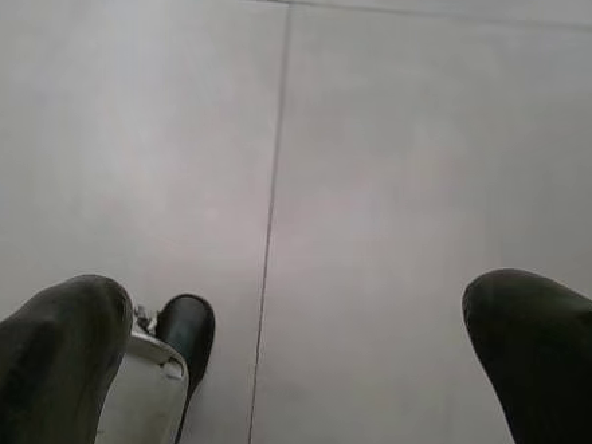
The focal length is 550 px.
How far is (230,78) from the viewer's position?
66.1 centimetres

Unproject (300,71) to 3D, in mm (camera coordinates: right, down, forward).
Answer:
(4, -180, 665)

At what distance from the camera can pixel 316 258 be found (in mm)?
649

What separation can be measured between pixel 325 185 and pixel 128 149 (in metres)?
0.241

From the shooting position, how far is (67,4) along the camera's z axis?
0.662 meters

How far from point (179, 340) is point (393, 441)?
0.280 meters

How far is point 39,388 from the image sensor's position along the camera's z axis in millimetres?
63

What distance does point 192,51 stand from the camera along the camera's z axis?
2.174 feet

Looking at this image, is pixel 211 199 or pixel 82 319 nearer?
pixel 82 319

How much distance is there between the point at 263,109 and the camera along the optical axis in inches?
25.97

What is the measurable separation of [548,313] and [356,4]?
65.5cm

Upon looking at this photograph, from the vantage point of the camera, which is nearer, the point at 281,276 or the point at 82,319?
the point at 82,319

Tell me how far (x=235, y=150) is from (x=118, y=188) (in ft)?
0.483

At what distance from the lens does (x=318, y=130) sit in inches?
25.98

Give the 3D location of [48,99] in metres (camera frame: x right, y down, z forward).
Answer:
(-0.300, -0.148, 0.651)

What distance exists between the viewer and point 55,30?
2.162 ft

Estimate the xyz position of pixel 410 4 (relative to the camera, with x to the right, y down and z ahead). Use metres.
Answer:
(0.137, -0.261, 0.676)

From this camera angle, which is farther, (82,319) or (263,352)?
(263,352)

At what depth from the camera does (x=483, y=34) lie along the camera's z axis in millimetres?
676

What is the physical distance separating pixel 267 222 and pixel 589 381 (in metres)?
0.583

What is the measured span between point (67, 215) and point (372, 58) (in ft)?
1.352
